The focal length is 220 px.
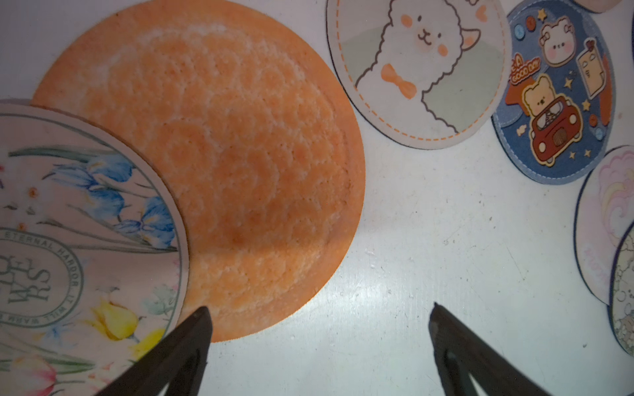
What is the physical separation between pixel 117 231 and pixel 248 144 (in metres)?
0.096

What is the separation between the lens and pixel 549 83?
0.754 feet

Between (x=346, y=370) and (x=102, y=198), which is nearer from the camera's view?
(x=102, y=198)

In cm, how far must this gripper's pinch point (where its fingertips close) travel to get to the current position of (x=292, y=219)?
7.9

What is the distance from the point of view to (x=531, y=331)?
9.05 inches

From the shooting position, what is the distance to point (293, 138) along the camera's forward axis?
16.4cm

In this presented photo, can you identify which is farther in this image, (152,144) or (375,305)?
(375,305)

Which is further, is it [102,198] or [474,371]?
[102,198]

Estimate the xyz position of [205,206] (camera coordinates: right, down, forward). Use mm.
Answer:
(-76, 7, 151)

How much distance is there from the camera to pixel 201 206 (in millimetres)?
151

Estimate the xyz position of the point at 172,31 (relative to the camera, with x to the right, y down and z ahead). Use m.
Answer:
(-0.094, -0.100, 0.144)

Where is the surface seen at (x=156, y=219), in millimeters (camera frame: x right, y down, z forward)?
(-104, 15, 143)

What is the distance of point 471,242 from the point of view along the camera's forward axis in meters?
0.210

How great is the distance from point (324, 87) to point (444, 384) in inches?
6.80

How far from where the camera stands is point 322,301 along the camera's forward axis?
0.176m

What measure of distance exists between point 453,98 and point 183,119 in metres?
0.224

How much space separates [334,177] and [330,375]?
149 millimetres

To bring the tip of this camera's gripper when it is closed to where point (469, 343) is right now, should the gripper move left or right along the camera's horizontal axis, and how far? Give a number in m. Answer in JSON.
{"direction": "right", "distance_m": 0.049}

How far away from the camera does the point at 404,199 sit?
0.630 ft

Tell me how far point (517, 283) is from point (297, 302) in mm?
226

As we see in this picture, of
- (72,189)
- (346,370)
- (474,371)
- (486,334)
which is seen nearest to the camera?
(474,371)

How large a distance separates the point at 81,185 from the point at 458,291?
29.7cm

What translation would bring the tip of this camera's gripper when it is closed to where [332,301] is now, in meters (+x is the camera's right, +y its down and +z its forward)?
(0.012, 0.029, 0.083)

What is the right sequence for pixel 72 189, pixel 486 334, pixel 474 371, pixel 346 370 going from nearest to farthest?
pixel 474 371 < pixel 72 189 < pixel 346 370 < pixel 486 334

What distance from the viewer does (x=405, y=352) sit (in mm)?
194

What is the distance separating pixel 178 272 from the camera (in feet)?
0.480

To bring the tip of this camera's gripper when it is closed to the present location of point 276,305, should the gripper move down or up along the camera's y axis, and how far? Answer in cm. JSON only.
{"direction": "down", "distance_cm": 2.5}
